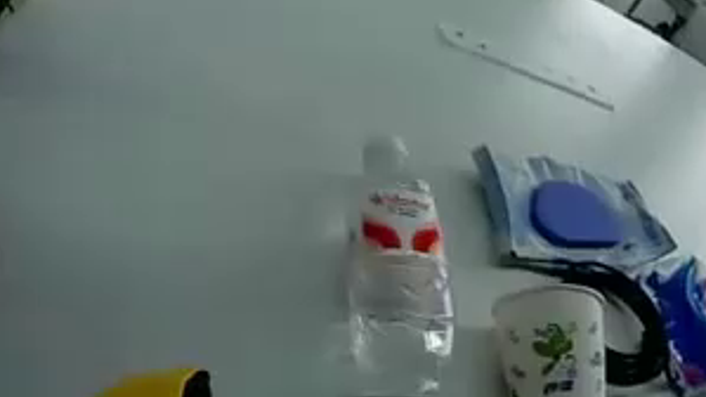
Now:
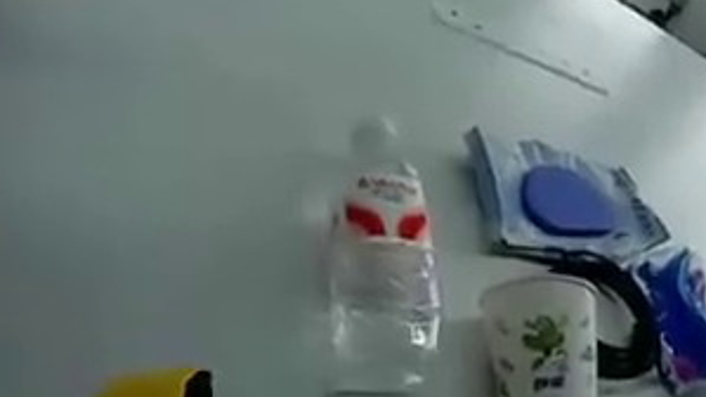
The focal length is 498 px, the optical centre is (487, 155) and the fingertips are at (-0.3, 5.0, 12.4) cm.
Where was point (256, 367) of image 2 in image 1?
[274, 376]
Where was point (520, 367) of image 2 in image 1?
[531, 373]
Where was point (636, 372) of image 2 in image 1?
[645, 377]
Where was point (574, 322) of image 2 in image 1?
[583, 329]
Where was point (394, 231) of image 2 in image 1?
[408, 245]
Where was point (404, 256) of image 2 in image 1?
[418, 268]
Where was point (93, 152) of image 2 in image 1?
[112, 174]
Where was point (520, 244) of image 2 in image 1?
[529, 256]
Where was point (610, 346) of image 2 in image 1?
[619, 352]
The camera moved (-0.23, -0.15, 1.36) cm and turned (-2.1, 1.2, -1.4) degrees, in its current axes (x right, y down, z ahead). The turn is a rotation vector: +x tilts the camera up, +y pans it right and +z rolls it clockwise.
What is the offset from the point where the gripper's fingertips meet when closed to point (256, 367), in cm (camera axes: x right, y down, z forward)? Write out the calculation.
Match in image 1: (274, 376)
Lens distortion: significant, but it mostly cancels in the depth
Without the rotation = (274, 376) rotated by (2.1, -1.2, 1.4) degrees = (260, 351)
Parallax in y = 351 - 367 = -16 px
Pixels from centre = 351 - 155 = 196 px
Depth = (focal length * move down - pixels from centre * move ahead) / parallax = (498 * (-0.15) - 196 * 1.36) / (-16) = (-74.7 - 266.56) / (-16) = -341.26 / (-16) = 21.3 cm
Right of the camera ~ -11.5 cm
Down from the camera ~ 10.6 cm
Offset = (right, down, depth) - fingertips = (-11.5, 10.6, 21.3) - (-0.3, 5.0, 12.4) = (-11.2, 5.6, 8.9) cm
Between the fingers? no
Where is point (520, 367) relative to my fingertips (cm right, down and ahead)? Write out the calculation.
Match in image 1: (531, 373)
Lens distortion: too large to triangulate
Estimated depth ~ 25.2 cm
Right of the camera ~ 1.8 cm
Down from the camera ~ 11.5 cm
Offset = (right, down, depth) - fingertips = (1.8, 11.5, 25.2) - (-0.3, 5.0, 12.4) = (2.1, 6.5, 12.8) cm
Between the fingers? no
